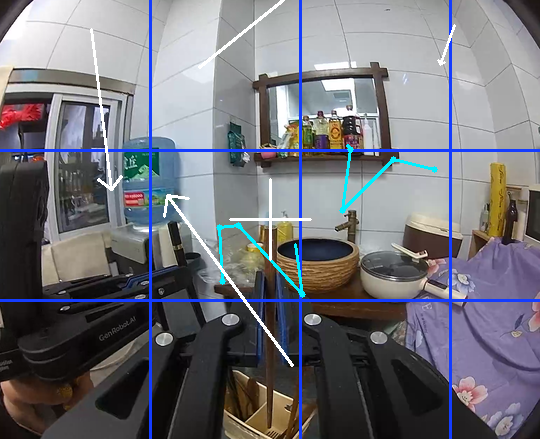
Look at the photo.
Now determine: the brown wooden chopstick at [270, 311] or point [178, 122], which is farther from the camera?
That's point [178, 122].

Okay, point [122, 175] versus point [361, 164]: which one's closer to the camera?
Point [122, 175], it seems.

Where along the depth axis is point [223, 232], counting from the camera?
Approximately 96.7 centimetres.

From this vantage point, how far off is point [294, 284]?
Maybe 80.0 centimetres.

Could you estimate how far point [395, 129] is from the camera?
Approximately 90.3 centimetres.

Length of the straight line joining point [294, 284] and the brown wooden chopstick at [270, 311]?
Roughly 71.3 centimetres.

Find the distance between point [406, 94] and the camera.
That's 83.0 centimetres.

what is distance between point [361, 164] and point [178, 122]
It comes to 94.4 centimetres.

